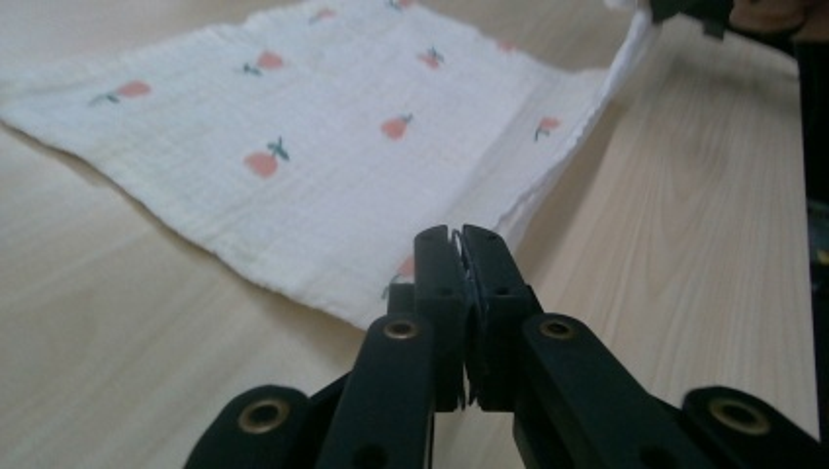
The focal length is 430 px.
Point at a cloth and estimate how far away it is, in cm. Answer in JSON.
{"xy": [323, 147], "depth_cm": 22.7}
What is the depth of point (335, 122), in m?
0.242
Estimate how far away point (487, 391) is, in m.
0.076
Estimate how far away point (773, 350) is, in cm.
19.1
